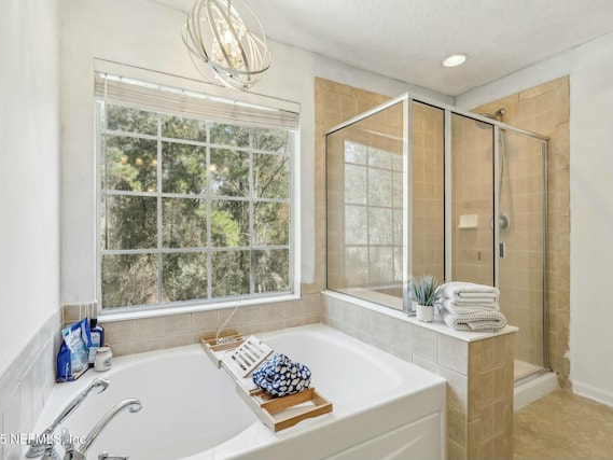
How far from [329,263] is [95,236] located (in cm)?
155

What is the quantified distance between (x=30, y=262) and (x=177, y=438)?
1182 millimetres

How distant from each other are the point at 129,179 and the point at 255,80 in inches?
40.6

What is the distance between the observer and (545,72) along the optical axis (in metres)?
2.57

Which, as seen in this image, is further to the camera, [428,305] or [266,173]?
[266,173]

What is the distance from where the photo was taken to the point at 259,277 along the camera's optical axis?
7.83 ft

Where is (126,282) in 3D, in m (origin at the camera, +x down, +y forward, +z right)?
(0.32, 1.99, -1.10)

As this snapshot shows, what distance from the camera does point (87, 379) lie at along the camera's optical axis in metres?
1.61

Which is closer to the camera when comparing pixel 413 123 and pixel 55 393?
pixel 55 393

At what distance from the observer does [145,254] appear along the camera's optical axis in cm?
203

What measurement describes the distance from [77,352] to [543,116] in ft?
11.7

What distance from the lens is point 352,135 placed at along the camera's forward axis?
7.77 feet

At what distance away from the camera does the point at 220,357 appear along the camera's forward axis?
181cm

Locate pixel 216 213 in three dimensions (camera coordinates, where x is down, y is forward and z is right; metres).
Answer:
(-0.11, 2.23, -0.62)

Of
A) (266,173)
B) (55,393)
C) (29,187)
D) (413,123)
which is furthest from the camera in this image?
(266,173)

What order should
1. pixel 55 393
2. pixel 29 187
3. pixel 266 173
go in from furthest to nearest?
pixel 266 173, pixel 55 393, pixel 29 187

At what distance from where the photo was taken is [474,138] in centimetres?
232

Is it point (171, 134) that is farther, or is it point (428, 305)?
point (171, 134)

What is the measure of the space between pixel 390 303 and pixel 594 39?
7.79ft

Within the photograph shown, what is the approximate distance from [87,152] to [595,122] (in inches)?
130

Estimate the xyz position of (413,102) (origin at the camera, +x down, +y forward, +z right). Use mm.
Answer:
(-733, 1862, 615)

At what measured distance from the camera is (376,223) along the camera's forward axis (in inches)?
87.1

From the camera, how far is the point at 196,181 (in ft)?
7.12
